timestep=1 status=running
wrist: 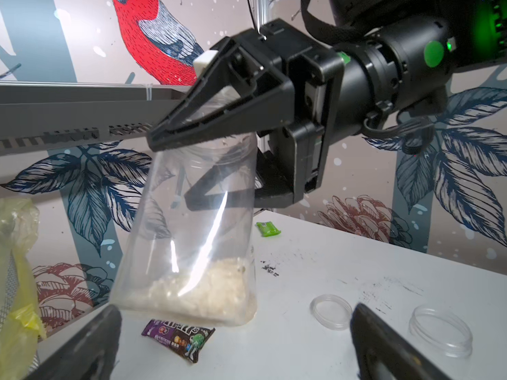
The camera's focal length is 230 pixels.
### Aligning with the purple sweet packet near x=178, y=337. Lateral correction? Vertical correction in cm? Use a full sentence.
Pointing the fingers straight at the purple sweet packet near x=178, y=337 calls for a shift of 9.1 cm left and 30.4 cm down.

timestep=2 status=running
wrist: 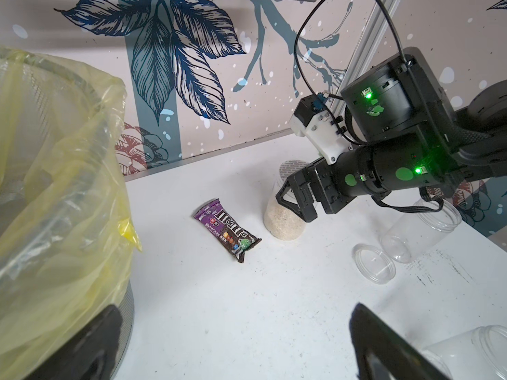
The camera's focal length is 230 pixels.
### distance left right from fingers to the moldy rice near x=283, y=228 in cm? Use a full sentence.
The lateral offset of the moldy rice near x=283, y=228 from the gripper fingertips is 9.1 cm right.

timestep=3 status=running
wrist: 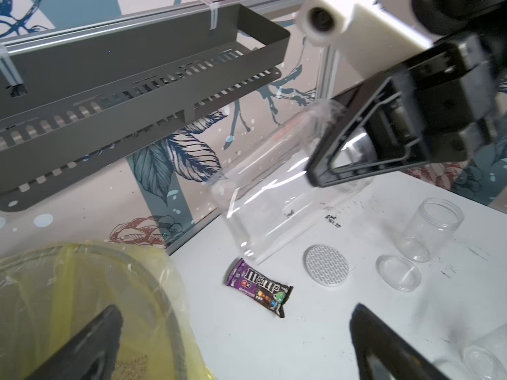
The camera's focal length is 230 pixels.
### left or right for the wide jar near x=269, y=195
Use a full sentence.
To grasp the wide jar near x=269, y=195, the jaws have to slide right.

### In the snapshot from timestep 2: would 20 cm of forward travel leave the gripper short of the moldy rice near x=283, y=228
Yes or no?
yes

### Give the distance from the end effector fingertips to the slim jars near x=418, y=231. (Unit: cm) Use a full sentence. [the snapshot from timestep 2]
The distance separating the slim jars near x=418, y=231 from the fingertips is 43.5 cm.

